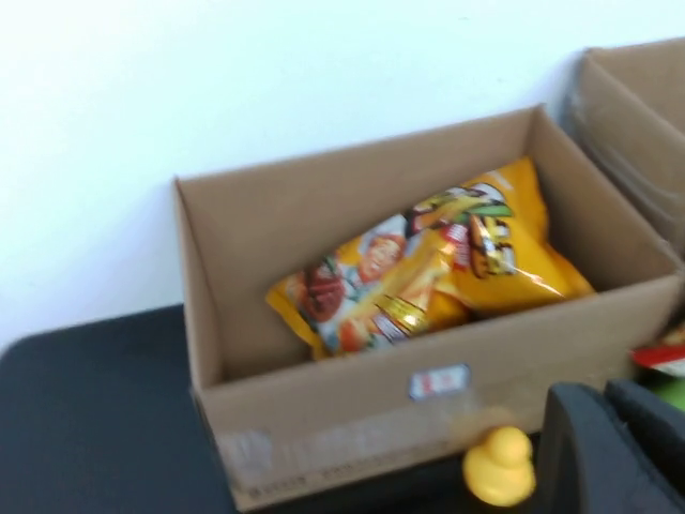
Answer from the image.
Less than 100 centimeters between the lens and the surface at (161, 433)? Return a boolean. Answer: True
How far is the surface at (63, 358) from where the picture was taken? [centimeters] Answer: It's 58.4 centimeters away.
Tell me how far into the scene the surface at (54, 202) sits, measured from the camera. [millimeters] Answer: About 516 millimeters from the camera.
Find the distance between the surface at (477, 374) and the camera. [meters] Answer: 0.418 meters or so.
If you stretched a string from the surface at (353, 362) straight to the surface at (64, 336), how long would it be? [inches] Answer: Close to 13.7 inches.
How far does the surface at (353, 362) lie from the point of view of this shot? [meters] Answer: Its depth is about 0.375 meters.
